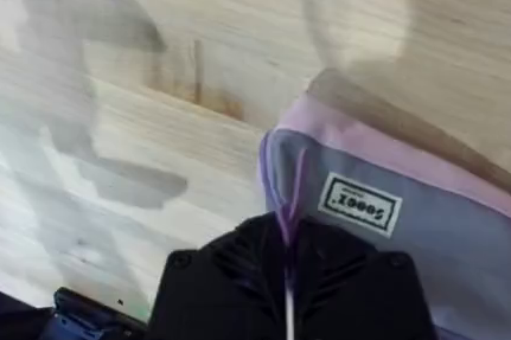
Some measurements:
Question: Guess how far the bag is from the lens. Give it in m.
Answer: Depth: 0.218 m.

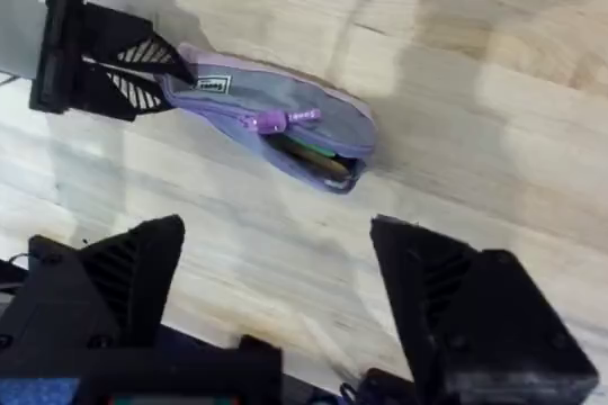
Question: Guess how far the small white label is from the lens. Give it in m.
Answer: Depth: 0.379 m.

